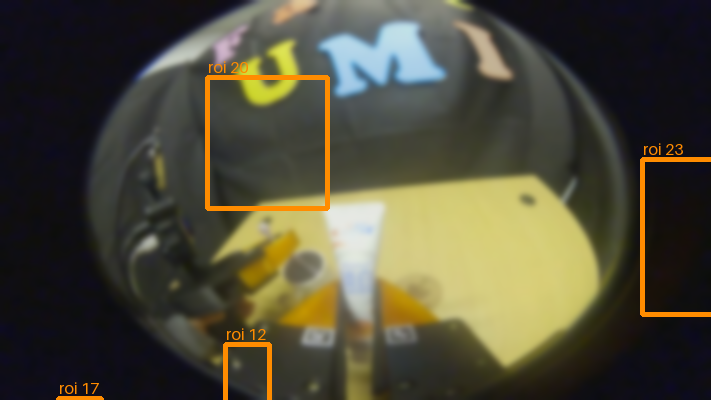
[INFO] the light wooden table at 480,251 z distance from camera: 29.1 cm
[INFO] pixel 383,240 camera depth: 40.3 cm
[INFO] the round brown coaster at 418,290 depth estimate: 26.4 cm
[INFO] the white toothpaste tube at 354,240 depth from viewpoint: 12.0 cm
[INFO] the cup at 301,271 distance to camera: 28.0 cm
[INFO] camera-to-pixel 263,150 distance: 69.7 cm
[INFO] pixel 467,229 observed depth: 35.4 cm
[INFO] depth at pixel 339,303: 10.1 cm
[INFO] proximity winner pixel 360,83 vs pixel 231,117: Pixel 360,83
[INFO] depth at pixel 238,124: 64.2 cm
